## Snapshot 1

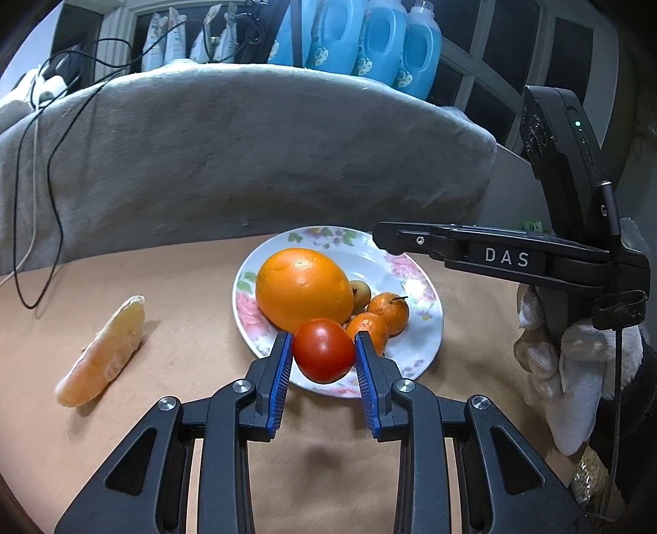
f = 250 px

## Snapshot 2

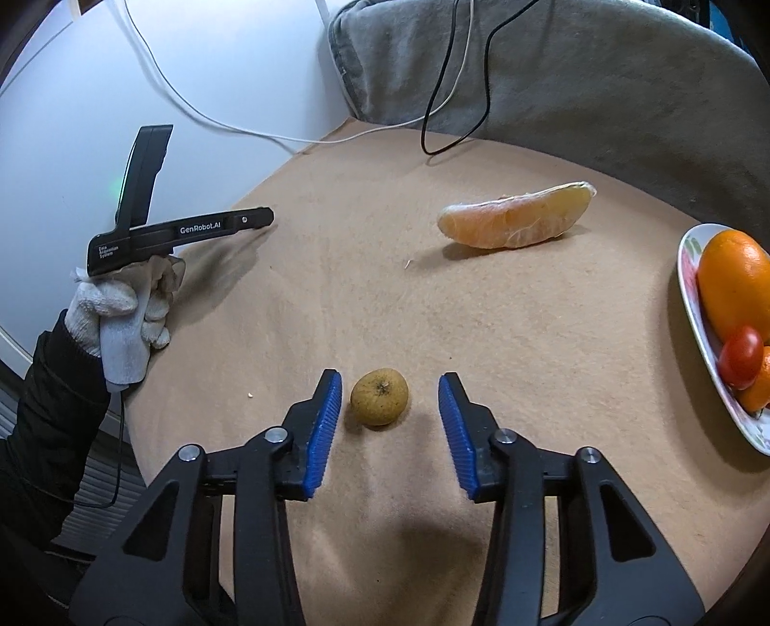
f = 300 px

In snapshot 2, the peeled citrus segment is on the right.
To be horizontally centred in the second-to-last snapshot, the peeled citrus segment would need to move right.
